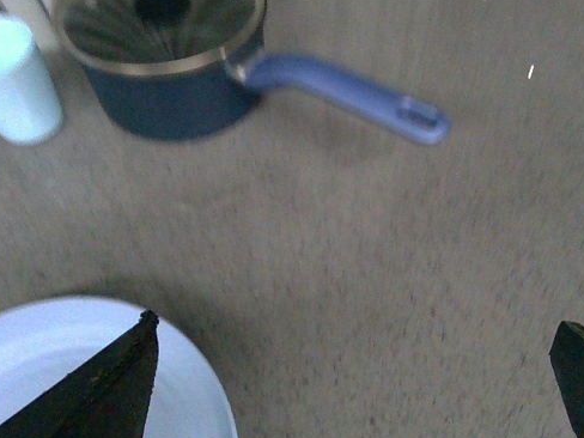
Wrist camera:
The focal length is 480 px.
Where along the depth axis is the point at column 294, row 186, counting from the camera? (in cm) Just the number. 38.3
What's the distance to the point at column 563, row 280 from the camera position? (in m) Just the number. 0.334
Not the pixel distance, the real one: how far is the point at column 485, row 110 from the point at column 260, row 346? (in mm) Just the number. 289
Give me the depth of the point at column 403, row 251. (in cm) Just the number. 34.9
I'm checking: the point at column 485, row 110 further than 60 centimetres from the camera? No
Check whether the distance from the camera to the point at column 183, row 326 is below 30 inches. Yes
